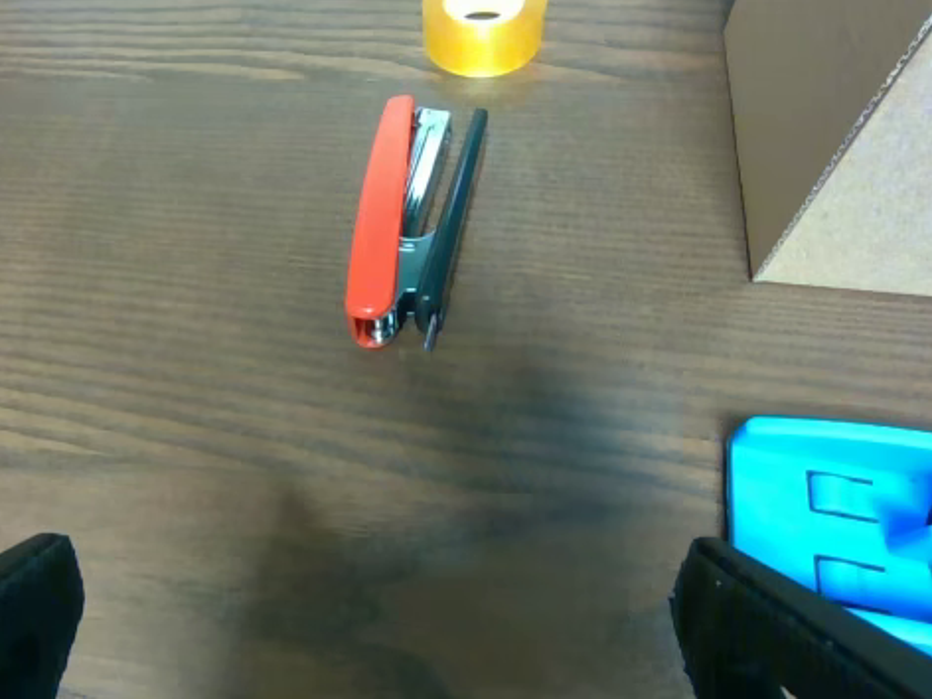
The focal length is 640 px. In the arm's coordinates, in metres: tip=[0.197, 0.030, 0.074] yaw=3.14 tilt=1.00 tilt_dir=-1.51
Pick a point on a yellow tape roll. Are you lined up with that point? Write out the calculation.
Yellow tape roll: at (482, 20)
Spot straight below the gripper: (397, 640)
Error right in the image ~ 0.038 m
Error up in the image ~ 0.223 m
Image right, in the arm's axes = (cos(yaw), sin(yaw)) = (cos(3.14), sin(3.14)) = (-1.000, 0.002)
Image up, in the arm's axes = (-sin(yaw), cos(yaw)) = (-0.002, -1.000)
Move = error right * image right + error up * image up = 0.038 * (-1.000, 0.002) + 0.223 * (-0.002, -1.000) = (-0.038, -0.223) m
Target = tip + move = (0.197, 0.030) + (-0.038, -0.223) = (0.159, -0.193) m
Distance to move = sqrt((-0.038)**2 + (-0.223)**2) = 0.226 m
Lined up (within 0.02 m)? 0.226 >= 0.02, so no
